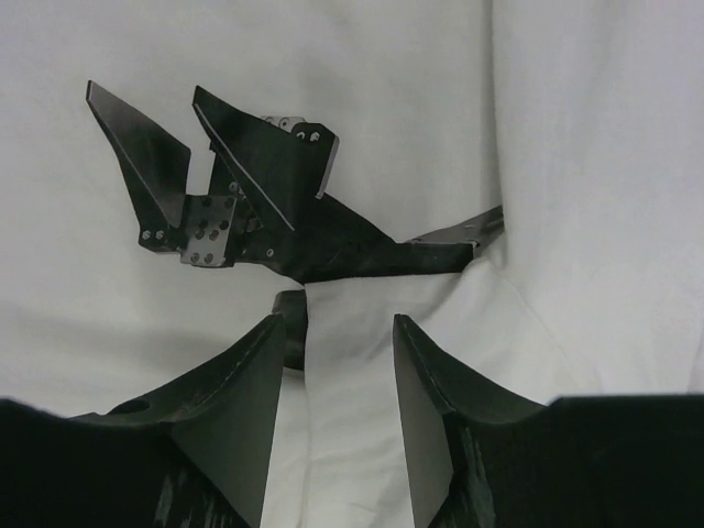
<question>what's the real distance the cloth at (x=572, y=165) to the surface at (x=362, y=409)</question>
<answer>About 134 millimetres.</answer>
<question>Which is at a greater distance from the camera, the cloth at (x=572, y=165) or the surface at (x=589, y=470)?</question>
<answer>The cloth at (x=572, y=165) is deeper.</answer>
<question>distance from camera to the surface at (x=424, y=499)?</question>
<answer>Around 87 millimetres.</answer>
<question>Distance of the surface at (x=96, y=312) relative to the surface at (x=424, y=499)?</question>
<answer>Roughly 145 millimetres in a straight line.</answer>
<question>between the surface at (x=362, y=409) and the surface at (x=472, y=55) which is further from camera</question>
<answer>Looks like the surface at (x=362, y=409).</answer>
